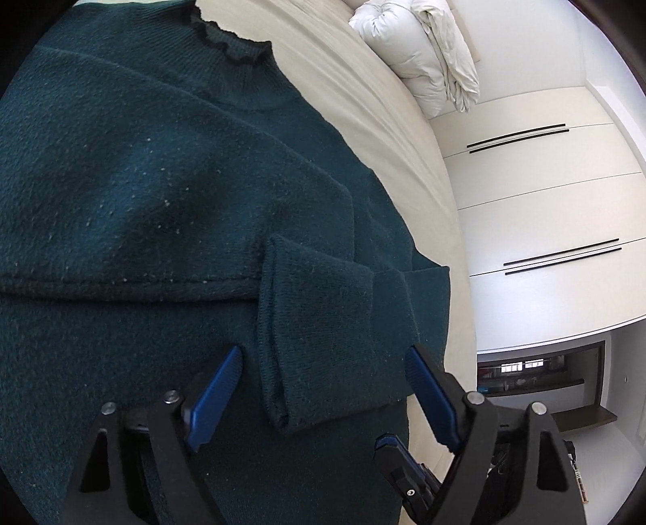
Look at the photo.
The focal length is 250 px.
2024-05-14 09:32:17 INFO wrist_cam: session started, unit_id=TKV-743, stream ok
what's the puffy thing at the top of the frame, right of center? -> a white comforter
Which of the two, the spot at (502, 312) or the spot at (158, 166), is further from the camera? -> the spot at (502, 312)
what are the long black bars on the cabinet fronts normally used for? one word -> opening
what is the distance from camera to the dark teal sweater seen at (141, 181) minus the distance to the spot at (168, 405)
[inches] -> roughly 1.0 inches
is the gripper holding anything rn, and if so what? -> nothing, jaws are open
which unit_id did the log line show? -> TKV-743
From the camera, how far is the spot at (528, 246) (inches)? -> roughly 46.2 inches
